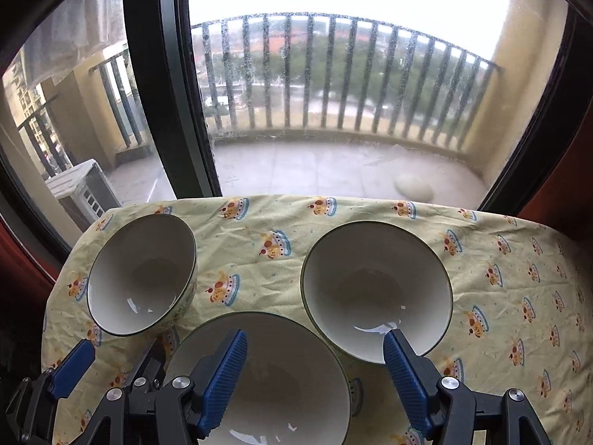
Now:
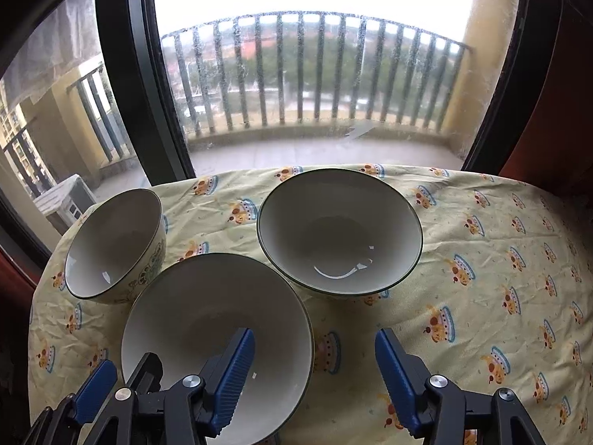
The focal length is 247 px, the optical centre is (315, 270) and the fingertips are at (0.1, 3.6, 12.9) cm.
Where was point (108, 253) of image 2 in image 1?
[133, 277]
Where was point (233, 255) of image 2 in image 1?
[275, 316]
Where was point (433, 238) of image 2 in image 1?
[456, 289]
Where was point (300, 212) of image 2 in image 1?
[339, 265]
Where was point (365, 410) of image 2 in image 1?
out of view
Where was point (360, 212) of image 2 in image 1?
[395, 268]
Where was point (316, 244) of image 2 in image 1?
[352, 299]
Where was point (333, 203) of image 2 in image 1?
[370, 255]
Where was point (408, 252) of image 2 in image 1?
[439, 321]
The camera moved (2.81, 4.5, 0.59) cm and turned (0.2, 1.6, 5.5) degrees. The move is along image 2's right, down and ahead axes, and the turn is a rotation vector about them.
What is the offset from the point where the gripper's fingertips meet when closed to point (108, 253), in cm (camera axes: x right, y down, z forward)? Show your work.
In image 1: (133, 277)
Lens distortion: too large to triangulate
Depth by eye ≈ 19.7 cm
Right of the camera ≈ -22.3 cm
Down from the camera ≈ -1.8 cm
Offset = (right, down, depth) - fingertips = (-22.3, -1.8, 19.7) - (0.1, 3.6, 12.9) = (-22.4, -5.4, 6.8) cm
Between the fingers? no
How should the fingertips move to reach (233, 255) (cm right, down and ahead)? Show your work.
In image 1: (275, 316)
Lens distortion: small
With the camera's turn undone = (275, 316) rotated by (-0.2, -1.6, -5.5) degrees = (273, 321)
Disparity in y = 321 - 255 = 66 px
Pixels from centre = 321 - 270 = 51 px
Depth = (focal length * move down - pixels from centre * move ahead) / disparity = (247 * 4.5 - 51 * 0.59) / 66 = (1111.5 - 30.09) / 66 = 1081.41 / 66 = 16.4 cm
Right of the camera ≈ -5.6 cm
Down from the camera ≈ -1.1 cm
Offset = (right, down, depth) - fingertips = (-5.6, -1.1, 16.4) - (0.1, 3.6, 12.9) = (-5.7, -4.7, 3.5) cm
Between the fingers? no
